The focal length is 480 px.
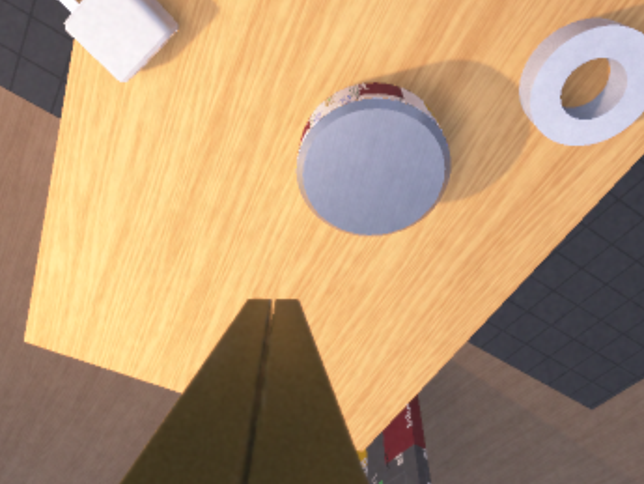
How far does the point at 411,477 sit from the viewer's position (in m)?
1.045

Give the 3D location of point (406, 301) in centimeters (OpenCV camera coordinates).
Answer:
(6.2, 4.4, 35.9)

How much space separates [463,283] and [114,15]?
27.4 centimetres

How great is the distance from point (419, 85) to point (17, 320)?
61.45 inches

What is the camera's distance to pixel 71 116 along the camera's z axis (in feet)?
0.933

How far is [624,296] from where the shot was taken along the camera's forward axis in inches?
13.74

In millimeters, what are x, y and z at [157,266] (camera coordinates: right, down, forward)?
(-121, 18, 349)

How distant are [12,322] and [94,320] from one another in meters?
1.317

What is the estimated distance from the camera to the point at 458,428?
64.99 inches

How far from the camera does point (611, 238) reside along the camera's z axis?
1.054 ft

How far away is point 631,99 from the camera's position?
24.8 centimetres

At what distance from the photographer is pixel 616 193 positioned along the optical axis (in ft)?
0.990

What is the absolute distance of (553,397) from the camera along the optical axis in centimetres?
153.5
